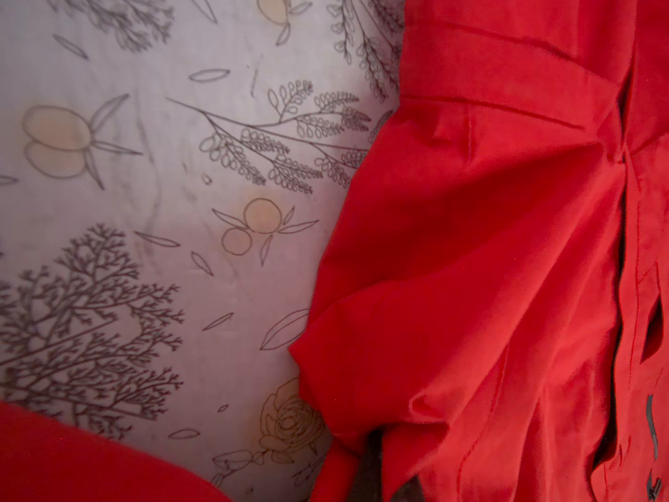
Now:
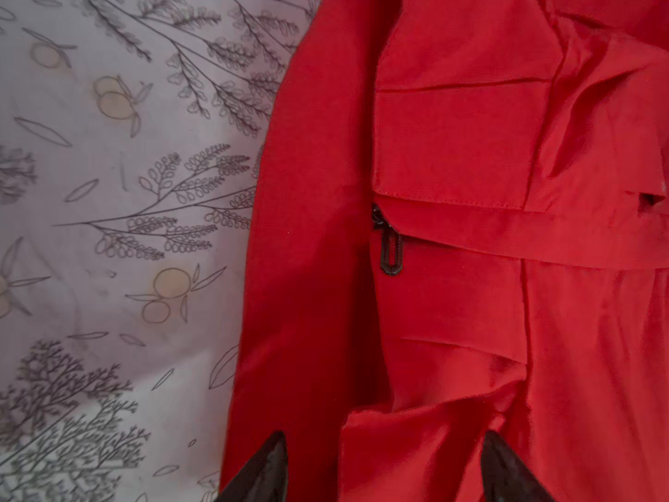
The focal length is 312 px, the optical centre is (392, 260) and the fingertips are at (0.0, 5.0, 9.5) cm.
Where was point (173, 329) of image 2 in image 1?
[247, 267]
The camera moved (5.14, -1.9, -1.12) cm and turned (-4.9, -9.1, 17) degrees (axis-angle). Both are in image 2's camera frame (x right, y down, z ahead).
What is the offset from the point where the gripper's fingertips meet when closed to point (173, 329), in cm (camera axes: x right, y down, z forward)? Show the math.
In image 1: (247, 267)
Lens distortion: small
With the camera's turn undone = (247, 267) rotated by (4.9, 9.1, -17) degrees = (307, 274)
Shift in x = 307 - 173 = 134 px
Pixels from centre = 307 - 392 = -85 px
Depth = (focal length · move right - pixels from centre · move ahead) / shift = (312 · 5.14 - (-85) · (-1.12)) / 134 = (1603.68 - 95.2) / 134 = 1508.48 / 134 = 11.3 cm
Right of the camera ≈ -8.0 cm
Down from the camera ≈ 2.3 cm
Offset = (right, down, depth) - fingertips = (-8.0, 2.3, 11.3) - (0.0, 5.0, 9.5) = (-8.0, -2.7, 1.8) cm
If I closed now, would that point be between the fingertips? no
